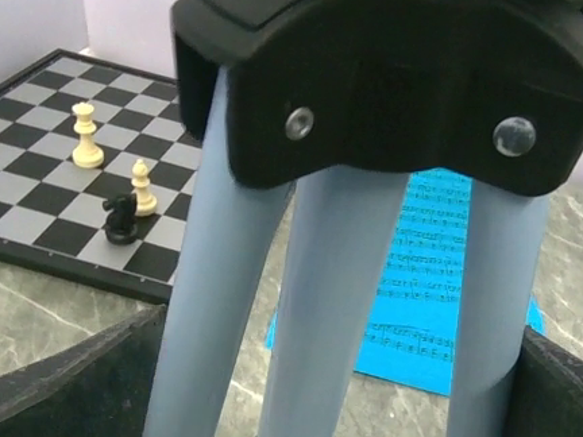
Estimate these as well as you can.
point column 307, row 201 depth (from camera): 110 mm
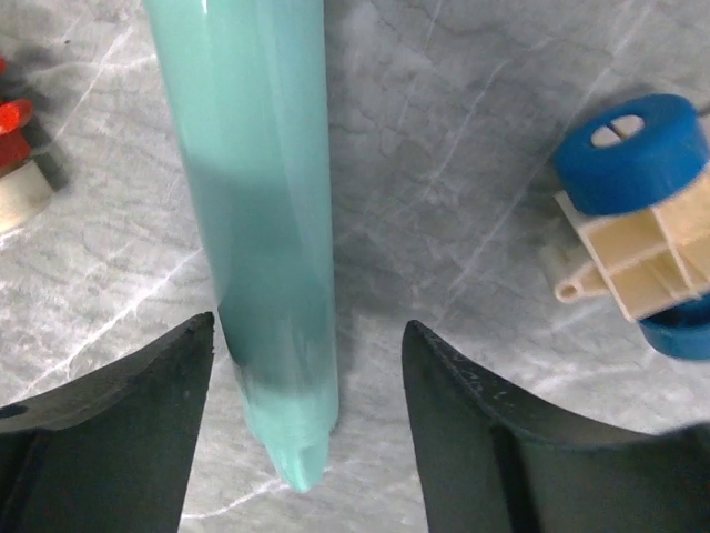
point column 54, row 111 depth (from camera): 128 mm
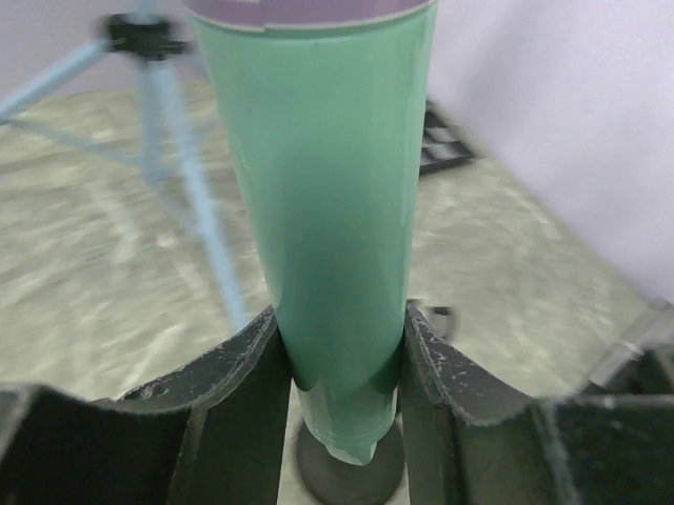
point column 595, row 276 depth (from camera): 701 mm
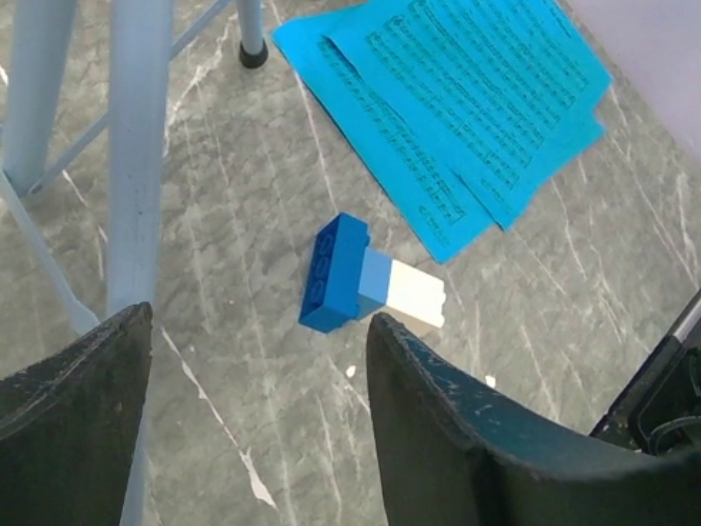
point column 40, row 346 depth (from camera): 282 mm
